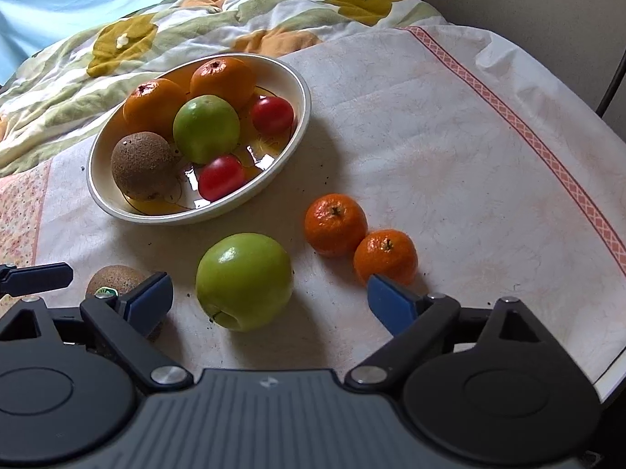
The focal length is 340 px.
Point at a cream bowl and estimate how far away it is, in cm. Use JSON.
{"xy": [290, 85], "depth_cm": 28.2}
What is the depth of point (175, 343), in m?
0.198
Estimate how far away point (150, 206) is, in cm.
25.6
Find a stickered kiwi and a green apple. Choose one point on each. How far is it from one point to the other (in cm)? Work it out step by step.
Stickered kiwi: pixel (112, 281), depth ≈ 19.1 cm
Green apple: pixel (245, 281), depth ≈ 16.6 cm
Difference in the image plane ≈ 8.5 cm
Depth difference = 19.1 − 16.6 = 2.5 cm
Distance = √(difference in the image plane² + depth difference²) = √(8.5² + 2.5²) = 8.9 cm
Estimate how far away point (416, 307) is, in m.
0.091
